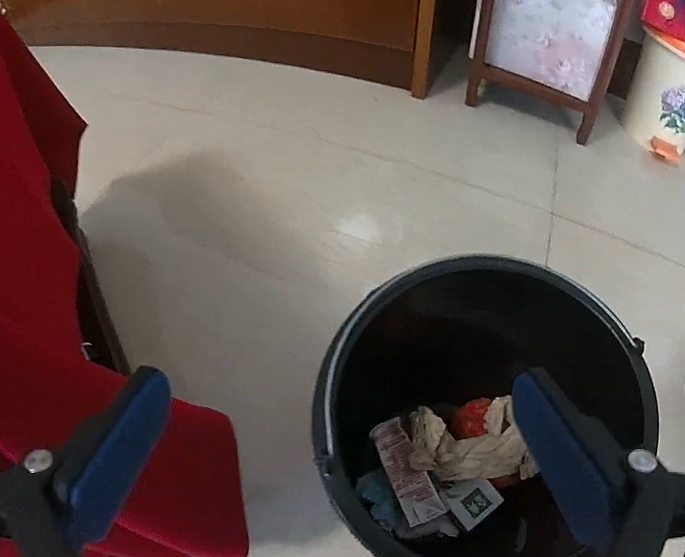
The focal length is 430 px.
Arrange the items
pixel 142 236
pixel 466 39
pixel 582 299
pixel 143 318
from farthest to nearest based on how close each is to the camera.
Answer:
pixel 466 39 → pixel 142 236 → pixel 143 318 → pixel 582 299

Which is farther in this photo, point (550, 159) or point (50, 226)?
point (550, 159)

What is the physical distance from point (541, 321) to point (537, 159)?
1.898 ft

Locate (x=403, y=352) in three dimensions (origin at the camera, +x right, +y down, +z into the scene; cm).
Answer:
(5.4, 6.6, 37.0)

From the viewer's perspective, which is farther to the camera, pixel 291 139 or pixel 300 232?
pixel 291 139

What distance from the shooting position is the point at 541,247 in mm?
642

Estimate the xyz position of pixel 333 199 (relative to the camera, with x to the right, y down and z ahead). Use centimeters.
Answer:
(-1.5, -13.3, 70.0)

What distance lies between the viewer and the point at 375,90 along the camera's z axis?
0.914m

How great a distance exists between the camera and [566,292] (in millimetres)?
298

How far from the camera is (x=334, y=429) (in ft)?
0.785

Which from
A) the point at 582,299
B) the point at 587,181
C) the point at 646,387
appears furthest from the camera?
the point at 587,181

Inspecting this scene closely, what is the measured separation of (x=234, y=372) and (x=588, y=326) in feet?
1.340

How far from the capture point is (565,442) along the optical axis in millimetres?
79

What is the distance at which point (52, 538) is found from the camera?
4.5 centimetres

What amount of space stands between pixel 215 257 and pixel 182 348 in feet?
0.514

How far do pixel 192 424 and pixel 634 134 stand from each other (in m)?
1.133

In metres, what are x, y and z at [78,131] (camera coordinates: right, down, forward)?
(-0.411, -0.223, 0.534)

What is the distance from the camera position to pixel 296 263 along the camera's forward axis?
620 millimetres

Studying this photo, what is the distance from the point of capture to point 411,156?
77.0 cm

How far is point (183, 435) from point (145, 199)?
59.0 cm

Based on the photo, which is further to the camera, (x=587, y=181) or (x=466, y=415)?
(x=587, y=181)

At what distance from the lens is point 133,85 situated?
3.199 ft

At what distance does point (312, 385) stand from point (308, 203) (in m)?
0.315
